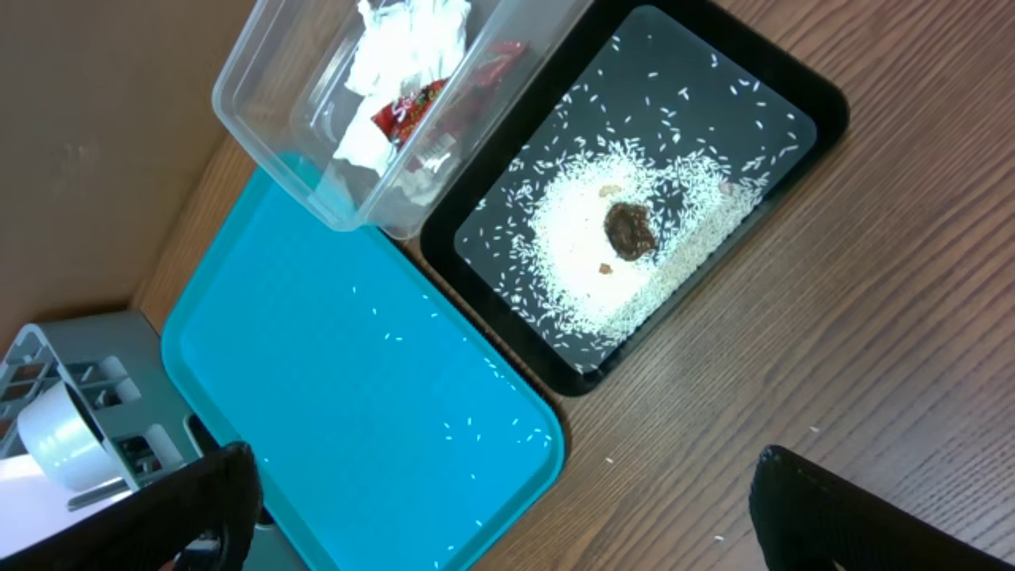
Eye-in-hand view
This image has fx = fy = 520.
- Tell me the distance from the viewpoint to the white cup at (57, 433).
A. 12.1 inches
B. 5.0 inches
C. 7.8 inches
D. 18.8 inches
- D. 18.8 inches
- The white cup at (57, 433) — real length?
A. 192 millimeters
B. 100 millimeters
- B. 100 millimeters
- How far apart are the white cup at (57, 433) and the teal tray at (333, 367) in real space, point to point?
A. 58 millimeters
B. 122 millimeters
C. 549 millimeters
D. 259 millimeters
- D. 259 millimeters
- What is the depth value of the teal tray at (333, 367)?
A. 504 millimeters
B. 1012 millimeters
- A. 504 millimeters
